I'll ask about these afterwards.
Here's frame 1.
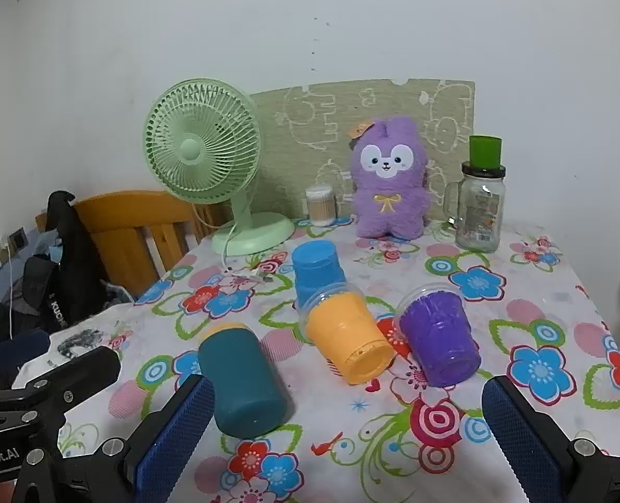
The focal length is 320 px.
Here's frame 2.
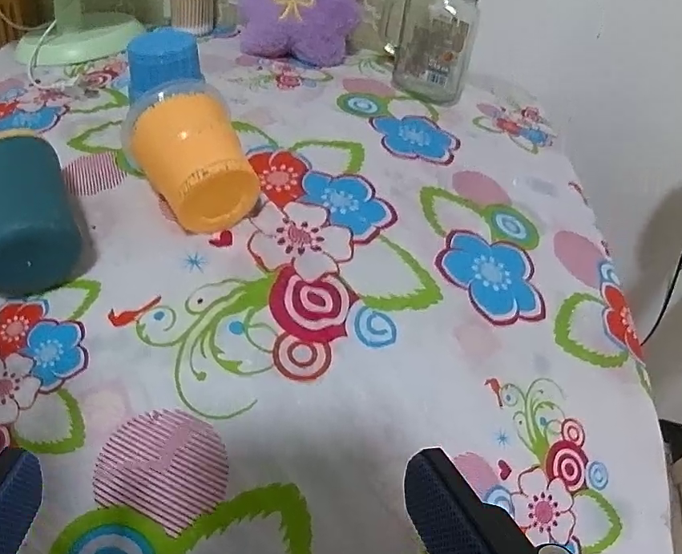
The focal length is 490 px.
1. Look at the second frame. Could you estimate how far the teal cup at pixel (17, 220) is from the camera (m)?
0.210
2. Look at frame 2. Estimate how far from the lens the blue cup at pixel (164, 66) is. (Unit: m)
0.318
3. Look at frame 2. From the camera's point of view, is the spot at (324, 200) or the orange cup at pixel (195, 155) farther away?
spot at (324, 200)
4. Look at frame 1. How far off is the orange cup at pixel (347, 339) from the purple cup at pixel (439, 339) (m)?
0.082
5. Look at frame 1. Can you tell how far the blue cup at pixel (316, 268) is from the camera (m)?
0.360
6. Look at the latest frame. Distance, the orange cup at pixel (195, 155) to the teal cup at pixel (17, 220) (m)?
0.105
